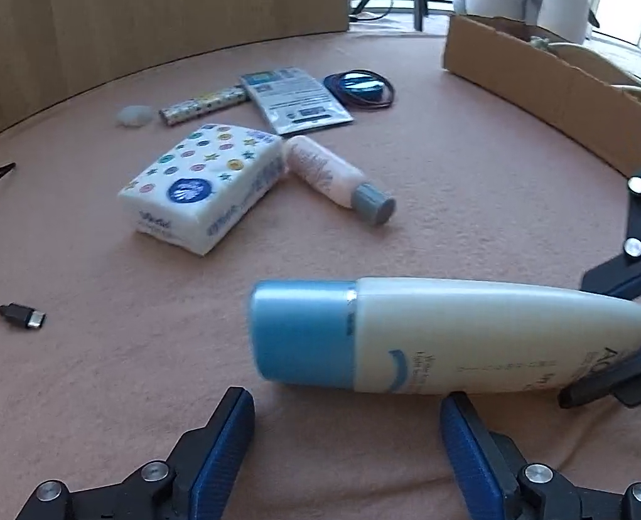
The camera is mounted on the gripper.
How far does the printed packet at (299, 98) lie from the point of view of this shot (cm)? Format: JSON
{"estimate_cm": 27.3}
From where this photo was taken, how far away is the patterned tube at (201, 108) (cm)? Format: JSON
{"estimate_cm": 27.4}
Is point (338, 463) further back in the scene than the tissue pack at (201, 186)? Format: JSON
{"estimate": false}
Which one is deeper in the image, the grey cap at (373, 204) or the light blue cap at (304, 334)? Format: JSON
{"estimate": "grey cap"}
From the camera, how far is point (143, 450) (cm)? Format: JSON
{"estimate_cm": 11.1}
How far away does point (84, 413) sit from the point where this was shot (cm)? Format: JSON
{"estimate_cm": 11.9}
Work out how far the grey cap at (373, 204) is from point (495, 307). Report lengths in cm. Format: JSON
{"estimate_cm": 9.3}
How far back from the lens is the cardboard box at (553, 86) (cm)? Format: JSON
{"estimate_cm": 26.6}
